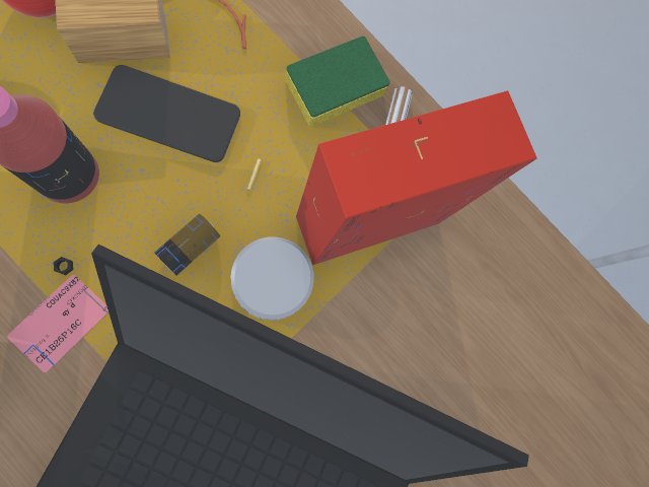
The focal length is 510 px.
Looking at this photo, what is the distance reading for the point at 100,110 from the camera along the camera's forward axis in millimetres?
553

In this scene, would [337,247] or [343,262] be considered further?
[343,262]

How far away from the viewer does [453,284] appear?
576 mm

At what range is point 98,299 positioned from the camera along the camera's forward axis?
0.521 m

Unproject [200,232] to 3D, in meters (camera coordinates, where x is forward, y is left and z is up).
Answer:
(0.516, 0.127, 0.011)

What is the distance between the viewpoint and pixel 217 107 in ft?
1.874

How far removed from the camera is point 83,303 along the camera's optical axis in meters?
0.518

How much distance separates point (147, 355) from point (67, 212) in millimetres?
176

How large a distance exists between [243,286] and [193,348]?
103 millimetres

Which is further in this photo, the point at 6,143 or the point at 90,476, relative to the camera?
the point at 90,476

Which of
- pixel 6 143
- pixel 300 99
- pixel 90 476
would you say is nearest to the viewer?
pixel 6 143

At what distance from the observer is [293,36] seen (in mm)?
611

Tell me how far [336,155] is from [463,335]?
11.89 inches

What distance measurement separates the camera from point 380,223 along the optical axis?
17.00 inches

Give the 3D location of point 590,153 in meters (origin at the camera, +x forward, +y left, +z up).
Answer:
(1.599, -0.842, 0.284)

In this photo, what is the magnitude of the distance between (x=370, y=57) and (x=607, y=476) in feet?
1.764

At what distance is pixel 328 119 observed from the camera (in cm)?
59.2

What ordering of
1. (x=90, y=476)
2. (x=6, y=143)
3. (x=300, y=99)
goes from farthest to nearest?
(x=300, y=99), (x=90, y=476), (x=6, y=143)

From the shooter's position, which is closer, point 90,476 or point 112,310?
point 112,310

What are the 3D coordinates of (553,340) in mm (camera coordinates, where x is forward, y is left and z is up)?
(579, -262, -111)

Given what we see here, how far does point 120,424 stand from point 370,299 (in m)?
0.282

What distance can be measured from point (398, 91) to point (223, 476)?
45.7 cm

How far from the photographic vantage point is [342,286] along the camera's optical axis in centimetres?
55.8
